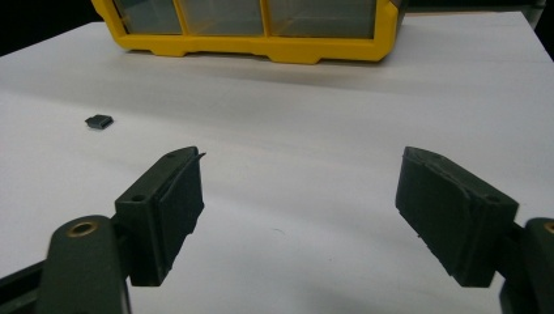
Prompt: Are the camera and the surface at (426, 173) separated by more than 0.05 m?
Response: yes

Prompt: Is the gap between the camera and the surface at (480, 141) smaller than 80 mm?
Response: no

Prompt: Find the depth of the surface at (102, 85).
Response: 34.4 cm

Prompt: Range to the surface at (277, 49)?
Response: 31.7 cm

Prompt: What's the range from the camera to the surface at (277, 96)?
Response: 27.1 cm

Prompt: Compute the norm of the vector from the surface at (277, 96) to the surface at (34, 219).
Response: 20.6 cm

